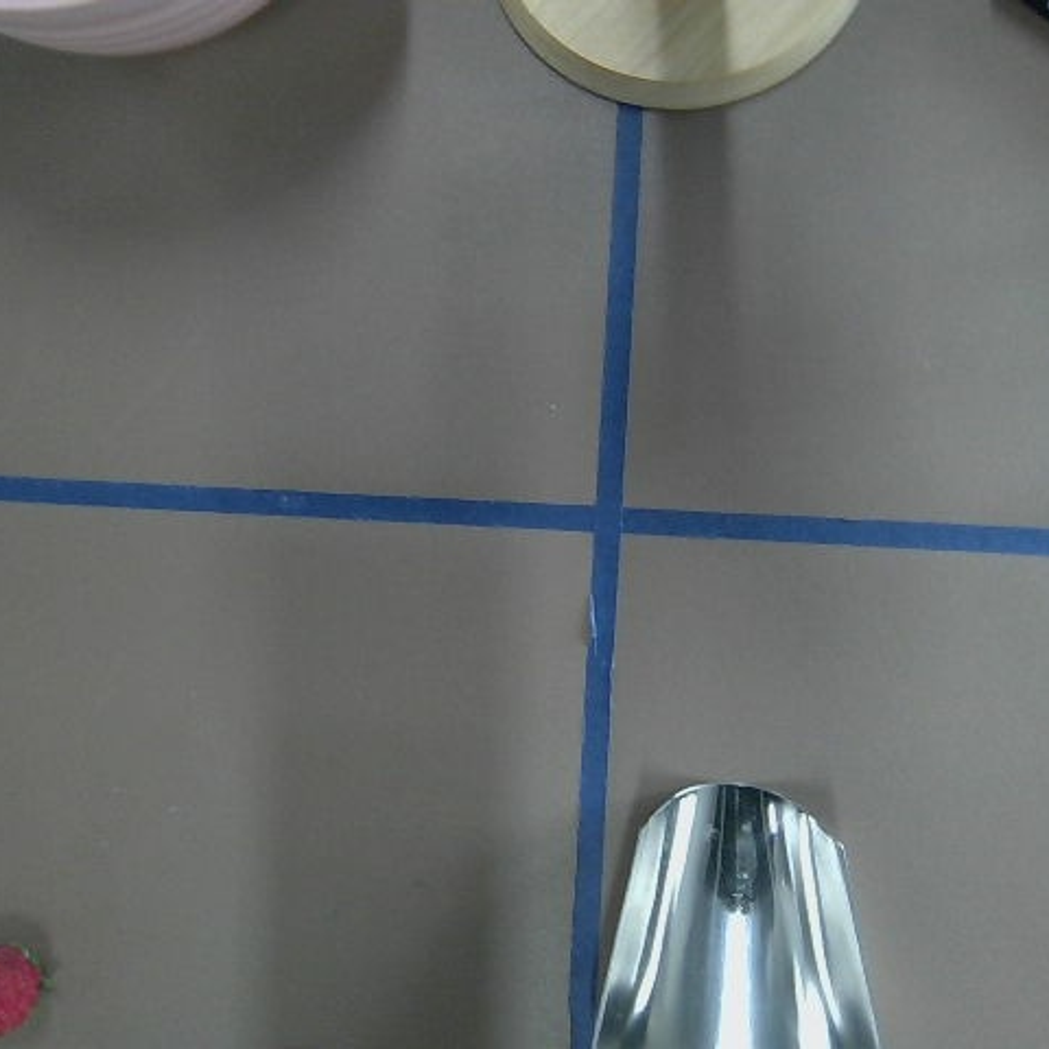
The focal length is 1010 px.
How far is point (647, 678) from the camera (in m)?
0.38
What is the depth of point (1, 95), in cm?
40.8
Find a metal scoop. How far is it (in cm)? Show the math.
Location: (737, 956)
Edges: (621, 916), (853, 916)
Apparent size = 853 − 621 = 232 px
Physical size ≈ 8.2 cm
Distance = focal length × physical size ÷ apparent size = 1010 × 8.2 ÷ 232 = 35.7 cm
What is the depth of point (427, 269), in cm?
39.4
